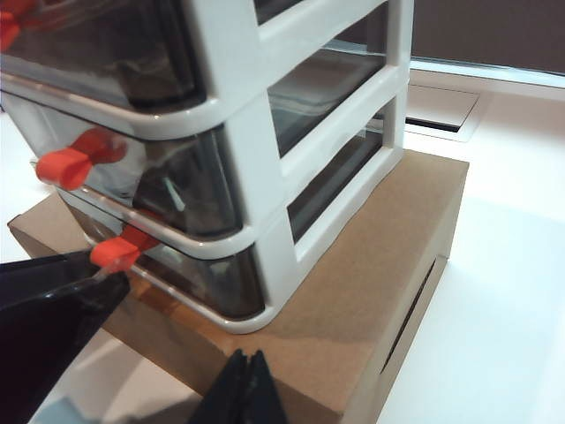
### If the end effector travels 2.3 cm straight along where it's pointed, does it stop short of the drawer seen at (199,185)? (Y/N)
Y.

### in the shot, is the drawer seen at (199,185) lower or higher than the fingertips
Higher.

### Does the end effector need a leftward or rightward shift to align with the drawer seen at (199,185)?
Left.

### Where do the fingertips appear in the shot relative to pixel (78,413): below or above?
Above.

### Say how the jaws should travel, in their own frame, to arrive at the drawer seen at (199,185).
Left: 2.0 cm; up: 2.2 cm; forward: 4.9 cm.

